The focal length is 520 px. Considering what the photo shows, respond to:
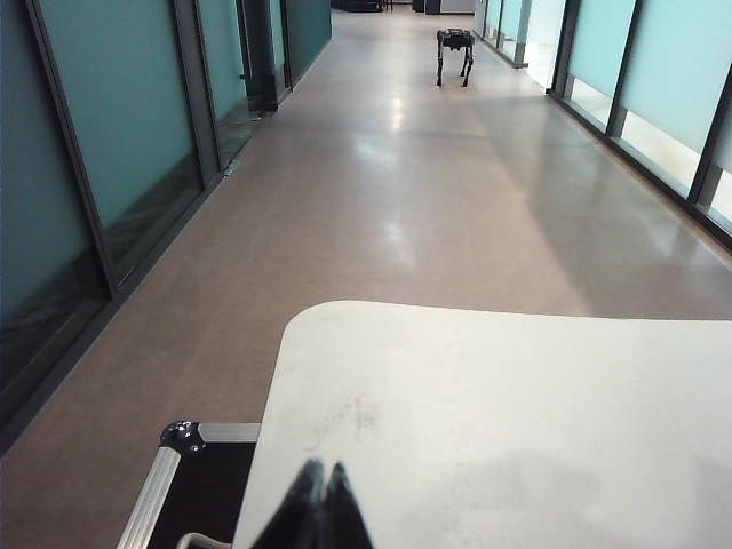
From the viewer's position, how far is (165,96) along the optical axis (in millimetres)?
2248

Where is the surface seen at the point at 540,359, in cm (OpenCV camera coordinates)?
(11.4, 5.8, 36.1)

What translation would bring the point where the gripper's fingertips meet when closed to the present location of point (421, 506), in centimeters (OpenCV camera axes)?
(3.2, 7.7, 16.5)

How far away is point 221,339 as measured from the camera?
1.645m

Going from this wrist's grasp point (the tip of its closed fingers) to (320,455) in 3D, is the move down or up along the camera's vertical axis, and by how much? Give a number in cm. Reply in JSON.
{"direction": "down", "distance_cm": 6.1}

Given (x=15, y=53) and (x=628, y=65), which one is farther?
(x=628, y=65)

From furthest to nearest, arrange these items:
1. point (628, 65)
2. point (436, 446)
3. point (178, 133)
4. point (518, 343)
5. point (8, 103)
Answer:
1. point (628, 65)
2. point (178, 133)
3. point (8, 103)
4. point (518, 343)
5. point (436, 446)

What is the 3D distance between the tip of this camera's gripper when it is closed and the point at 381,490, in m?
0.188

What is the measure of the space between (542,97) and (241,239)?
3.544m

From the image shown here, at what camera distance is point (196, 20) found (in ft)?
8.401

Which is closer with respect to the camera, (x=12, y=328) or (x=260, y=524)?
(x=260, y=524)

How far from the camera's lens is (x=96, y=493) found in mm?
1160

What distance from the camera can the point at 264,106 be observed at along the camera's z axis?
4.244 m

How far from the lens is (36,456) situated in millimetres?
1244

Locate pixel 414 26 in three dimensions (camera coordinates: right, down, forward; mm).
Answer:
(550, -3519, 7364)

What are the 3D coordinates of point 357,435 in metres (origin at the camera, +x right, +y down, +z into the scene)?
(-0.010, 0.092, 0.299)

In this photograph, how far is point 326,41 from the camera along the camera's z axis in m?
6.414

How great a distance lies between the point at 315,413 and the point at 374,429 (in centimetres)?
3.8

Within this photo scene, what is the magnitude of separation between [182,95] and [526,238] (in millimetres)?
1709

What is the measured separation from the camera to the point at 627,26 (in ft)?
11.112

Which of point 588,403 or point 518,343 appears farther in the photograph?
point 518,343

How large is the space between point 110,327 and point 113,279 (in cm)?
18.9

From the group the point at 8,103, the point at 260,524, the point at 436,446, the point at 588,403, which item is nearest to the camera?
the point at 260,524

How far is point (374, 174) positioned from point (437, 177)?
0.360m

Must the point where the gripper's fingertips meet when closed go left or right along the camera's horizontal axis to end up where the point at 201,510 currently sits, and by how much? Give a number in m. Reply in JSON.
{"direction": "left", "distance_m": 0.172}

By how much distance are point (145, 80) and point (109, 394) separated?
4.226ft

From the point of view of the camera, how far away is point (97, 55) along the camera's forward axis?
1729mm
